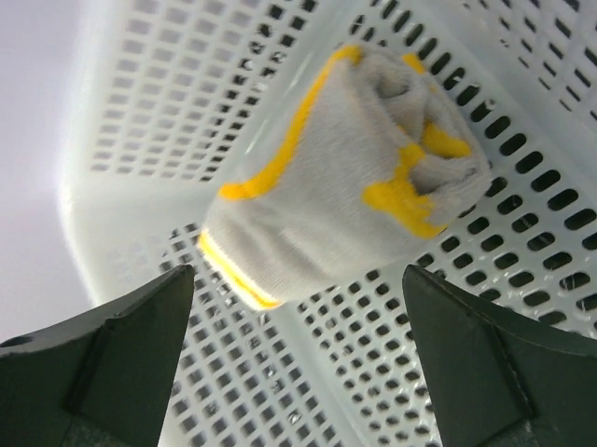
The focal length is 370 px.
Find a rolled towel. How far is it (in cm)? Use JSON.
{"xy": [345, 178], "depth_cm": 12.6}
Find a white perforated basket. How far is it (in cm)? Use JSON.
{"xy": [141, 112], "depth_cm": 19.5}
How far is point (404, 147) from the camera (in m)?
0.122
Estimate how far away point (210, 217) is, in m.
0.184
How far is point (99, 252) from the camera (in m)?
0.227
